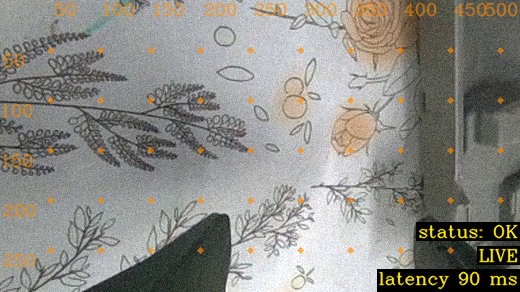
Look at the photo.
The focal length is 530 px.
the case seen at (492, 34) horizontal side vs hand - Right.
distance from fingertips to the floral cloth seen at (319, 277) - 5.0 cm.
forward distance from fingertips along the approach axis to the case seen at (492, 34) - 7.9 cm.
